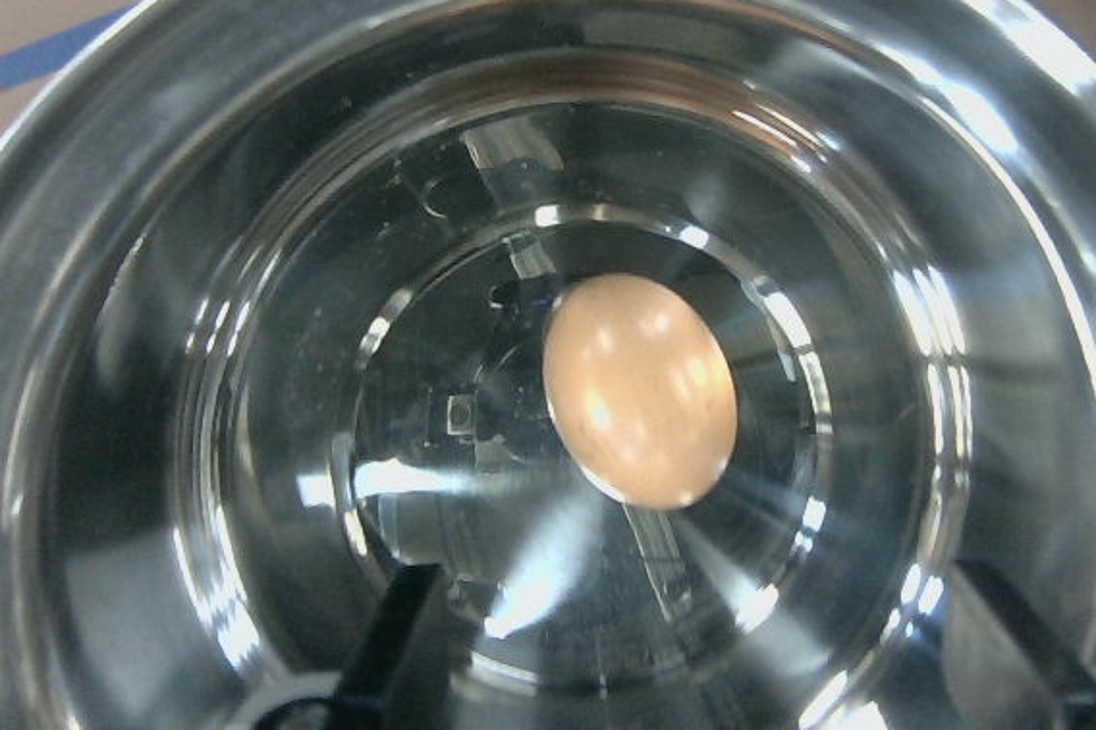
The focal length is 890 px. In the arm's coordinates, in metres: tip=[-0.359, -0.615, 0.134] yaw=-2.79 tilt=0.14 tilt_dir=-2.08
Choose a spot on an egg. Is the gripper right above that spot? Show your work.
Egg: pixel (641, 393)
Going straight down, the gripper lands at: (638, 479)
Error right in the image ≈ 0.001 m
Error up in the image ≈ 0.024 m
Image right, in the arm's axes = (cos(yaw), sin(yaw)) = (cos(-2.79), sin(-2.79)) = (-0.939, -0.344)
Image up, in the arm's axes = (-sin(yaw), cos(yaw)) = (0.344, -0.939)
Move = error right × image right + error up × image up = 0.001 × (-0.939, -0.344) + 0.024 × (0.344, -0.939) = (0.007, -0.023) m
Target = tip + move = (-0.359, -0.615) + (0.007, -0.023) = (-0.352, -0.638) m
Length of the move = √(0.007² + (-0.023)²) = 0.024 m
Lined up (within 0.02 m)? 0.024 ≥ 0.02, so no
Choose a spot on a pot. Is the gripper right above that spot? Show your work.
Pot: pixel (284, 97)
Going straight down, the gripper lands at: (638, 479)
Error right in the image ≈ -0.072 m
Error up in the image ≈ 0.090 m
Image right, in the arm's axes = (cos(yaw), sin(yaw)) = (cos(-2.79), sin(-2.79)) = (-0.939, -0.344)
Image up, in the arm's axes = (-sin(yaw), cos(yaw)) = (0.344, -0.939)
Move = error right × image right + error up × image up = -0.072 × (-0.939, -0.344) + 0.090 × (0.344, -0.939) = (0.099, -0.060) m
Target = tip + move = (-0.359, -0.615) + (0.099, -0.060) = (-0.260, -0.675) m
Length of the move = √(0.099² + (-0.060)²) = 0.116 m
Lined up (within 0.02 m)? 0.116 ≥ 0.02, so no
